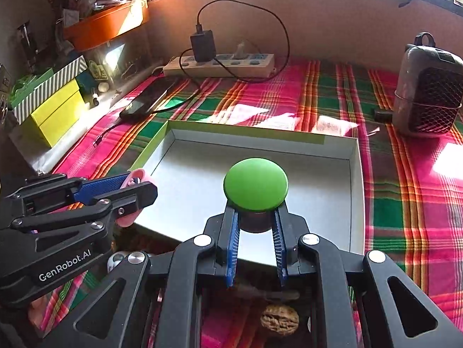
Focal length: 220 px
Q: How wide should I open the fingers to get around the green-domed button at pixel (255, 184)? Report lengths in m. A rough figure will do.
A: Looks like 0.03 metres.
